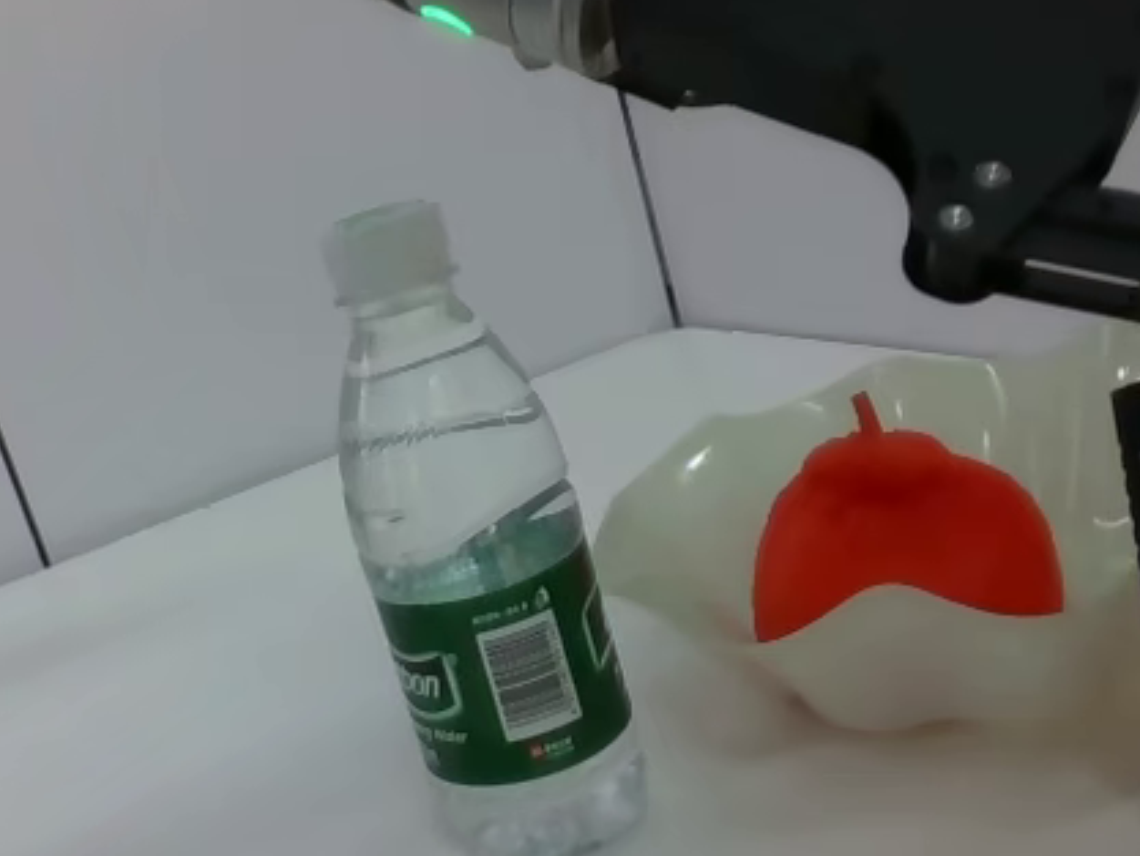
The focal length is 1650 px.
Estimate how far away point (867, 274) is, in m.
0.832
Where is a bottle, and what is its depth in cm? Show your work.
Location: (479, 603)
Endpoints: (359, 563), (578, 504)
Size in pixels = sqrt((578 - 359)^2 + (563 - 504)^2) = 227 px
Actual size: about 6.0 cm
Distance = focal length * actual size / size in pixels = 1650 * 6.0 / 227 = 43.6 cm
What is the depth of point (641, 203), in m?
0.993
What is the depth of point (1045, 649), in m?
0.405
